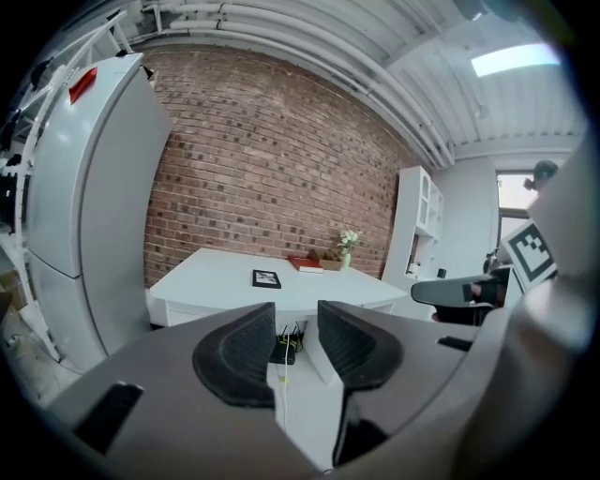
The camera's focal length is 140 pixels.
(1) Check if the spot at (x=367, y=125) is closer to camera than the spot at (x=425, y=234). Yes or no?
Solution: yes
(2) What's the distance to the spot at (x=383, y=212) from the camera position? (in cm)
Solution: Its depth is about 138.6 centimetres.
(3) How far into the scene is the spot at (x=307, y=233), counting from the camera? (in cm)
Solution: It's about 106.9 centimetres away.
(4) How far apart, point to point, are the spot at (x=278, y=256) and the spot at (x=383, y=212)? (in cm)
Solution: approx 120.4 centimetres
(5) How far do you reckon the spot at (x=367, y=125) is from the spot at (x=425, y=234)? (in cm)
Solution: Close to 152.0 centimetres.
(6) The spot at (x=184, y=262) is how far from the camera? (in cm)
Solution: I'd say 51.4 centimetres.
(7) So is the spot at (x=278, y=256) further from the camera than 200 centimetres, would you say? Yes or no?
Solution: no
